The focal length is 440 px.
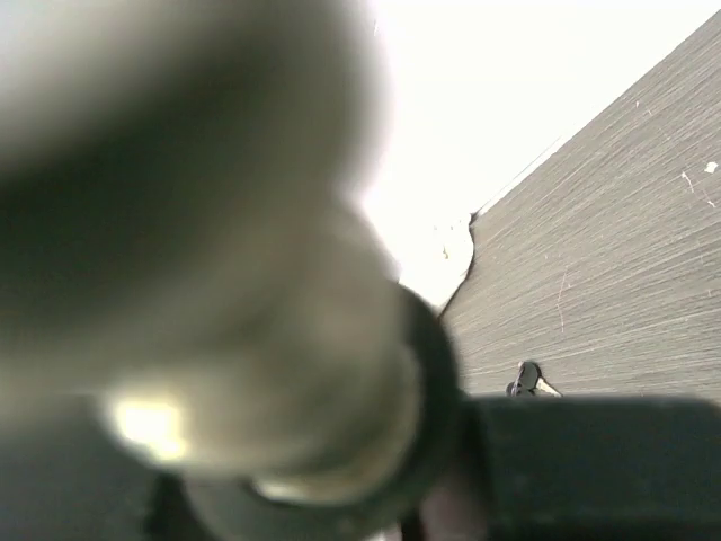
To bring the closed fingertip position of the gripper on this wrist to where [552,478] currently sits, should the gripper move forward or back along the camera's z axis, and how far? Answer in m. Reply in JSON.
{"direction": "back", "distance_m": 0.119}

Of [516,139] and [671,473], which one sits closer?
[671,473]

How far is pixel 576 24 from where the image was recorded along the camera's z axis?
13.62 inches

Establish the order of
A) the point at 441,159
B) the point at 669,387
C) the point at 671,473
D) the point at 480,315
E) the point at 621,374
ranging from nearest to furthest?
the point at 671,473 < the point at 669,387 < the point at 621,374 < the point at 441,159 < the point at 480,315

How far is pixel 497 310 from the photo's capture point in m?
0.54

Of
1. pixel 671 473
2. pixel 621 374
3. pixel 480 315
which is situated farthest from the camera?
pixel 480 315

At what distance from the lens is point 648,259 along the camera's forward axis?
32.9cm

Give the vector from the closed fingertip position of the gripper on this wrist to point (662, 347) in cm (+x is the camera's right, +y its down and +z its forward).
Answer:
(22.0, 3.3, 15.9)

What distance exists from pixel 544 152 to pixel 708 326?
0.848 feet

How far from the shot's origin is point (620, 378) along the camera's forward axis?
13.49 inches

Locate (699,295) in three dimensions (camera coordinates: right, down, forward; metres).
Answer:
(0.226, 0.013, 0.286)

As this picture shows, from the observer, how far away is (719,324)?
271mm

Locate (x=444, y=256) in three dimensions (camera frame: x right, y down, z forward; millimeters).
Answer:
(130, -28, 638)

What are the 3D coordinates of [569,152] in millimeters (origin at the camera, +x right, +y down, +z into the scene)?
(213, -122, 435)

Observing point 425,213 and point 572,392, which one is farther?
point 425,213

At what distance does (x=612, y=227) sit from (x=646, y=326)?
0.09 metres

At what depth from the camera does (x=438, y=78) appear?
0.41m

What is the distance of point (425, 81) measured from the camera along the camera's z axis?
416 mm

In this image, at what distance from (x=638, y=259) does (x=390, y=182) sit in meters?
0.33

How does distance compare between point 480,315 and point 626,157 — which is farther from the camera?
point 480,315

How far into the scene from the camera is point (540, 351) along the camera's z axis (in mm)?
445

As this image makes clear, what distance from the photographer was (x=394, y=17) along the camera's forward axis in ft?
1.16

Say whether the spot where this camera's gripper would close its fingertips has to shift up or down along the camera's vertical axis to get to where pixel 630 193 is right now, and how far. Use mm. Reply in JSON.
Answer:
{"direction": "up", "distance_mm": 84}

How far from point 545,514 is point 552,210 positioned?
0.47 meters

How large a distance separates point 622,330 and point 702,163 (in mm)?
131

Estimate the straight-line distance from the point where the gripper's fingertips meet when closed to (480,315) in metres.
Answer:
0.46

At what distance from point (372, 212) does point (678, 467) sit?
0.66 metres
